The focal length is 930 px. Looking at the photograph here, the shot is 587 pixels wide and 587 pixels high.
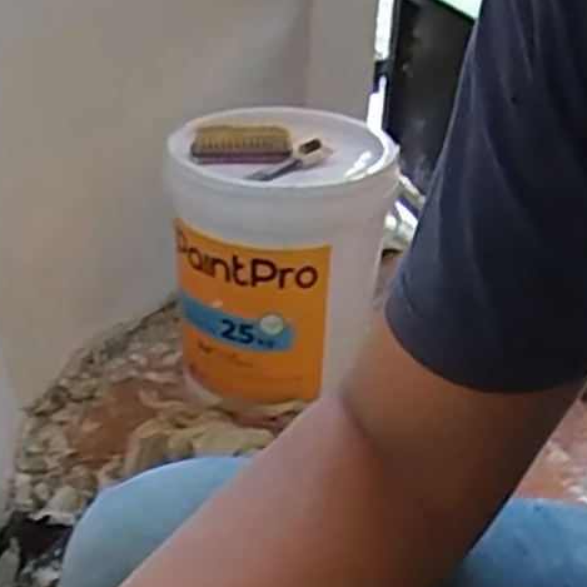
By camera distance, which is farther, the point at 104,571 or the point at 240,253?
the point at 240,253

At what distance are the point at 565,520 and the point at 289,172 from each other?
2.470 ft

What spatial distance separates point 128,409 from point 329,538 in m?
1.04

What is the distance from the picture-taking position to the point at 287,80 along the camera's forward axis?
5.701ft

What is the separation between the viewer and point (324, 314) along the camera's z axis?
4.017 ft

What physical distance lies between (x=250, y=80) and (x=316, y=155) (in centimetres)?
54.5

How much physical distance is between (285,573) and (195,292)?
897 mm

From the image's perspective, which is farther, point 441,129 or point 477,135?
point 441,129

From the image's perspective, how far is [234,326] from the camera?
1.22 metres

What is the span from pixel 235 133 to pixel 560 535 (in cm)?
83.6

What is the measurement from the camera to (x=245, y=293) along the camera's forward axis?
3.898ft

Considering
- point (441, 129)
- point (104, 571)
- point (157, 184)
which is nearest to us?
point (104, 571)

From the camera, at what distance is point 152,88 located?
1.52 metres

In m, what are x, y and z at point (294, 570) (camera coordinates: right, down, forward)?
(0.000, 0.104, 0.344)

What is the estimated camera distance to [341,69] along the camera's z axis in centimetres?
181.3

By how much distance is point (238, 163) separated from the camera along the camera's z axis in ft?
3.83

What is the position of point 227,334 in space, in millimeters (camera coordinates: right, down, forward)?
(-89, 55, 1232)

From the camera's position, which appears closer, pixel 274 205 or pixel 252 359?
pixel 274 205

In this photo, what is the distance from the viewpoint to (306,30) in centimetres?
173.8

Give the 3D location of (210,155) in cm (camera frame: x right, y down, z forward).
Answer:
(-10.5, -17.4, 118.6)

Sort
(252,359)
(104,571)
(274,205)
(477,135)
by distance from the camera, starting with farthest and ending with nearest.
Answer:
1. (252,359)
2. (274,205)
3. (104,571)
4. (477,135)

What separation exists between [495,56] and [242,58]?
1.39 meters

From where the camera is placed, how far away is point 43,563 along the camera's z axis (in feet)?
3.29
